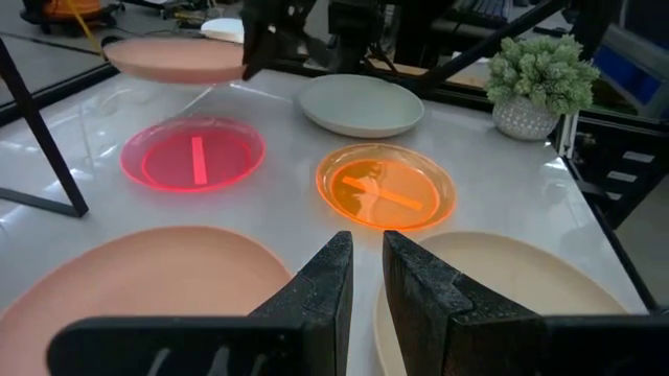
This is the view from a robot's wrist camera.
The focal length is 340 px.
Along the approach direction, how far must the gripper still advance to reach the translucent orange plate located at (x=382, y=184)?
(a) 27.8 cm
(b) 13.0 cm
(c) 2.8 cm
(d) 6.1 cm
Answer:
a
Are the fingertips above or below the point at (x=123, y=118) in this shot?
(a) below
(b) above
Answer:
a
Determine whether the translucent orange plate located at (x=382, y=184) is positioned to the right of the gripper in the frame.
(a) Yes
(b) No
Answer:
a
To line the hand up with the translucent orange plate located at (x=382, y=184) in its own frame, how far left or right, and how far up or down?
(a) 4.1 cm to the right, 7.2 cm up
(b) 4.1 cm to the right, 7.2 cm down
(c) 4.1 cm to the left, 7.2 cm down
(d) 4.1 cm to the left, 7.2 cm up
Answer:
b
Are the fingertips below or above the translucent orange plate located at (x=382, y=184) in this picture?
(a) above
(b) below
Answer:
b
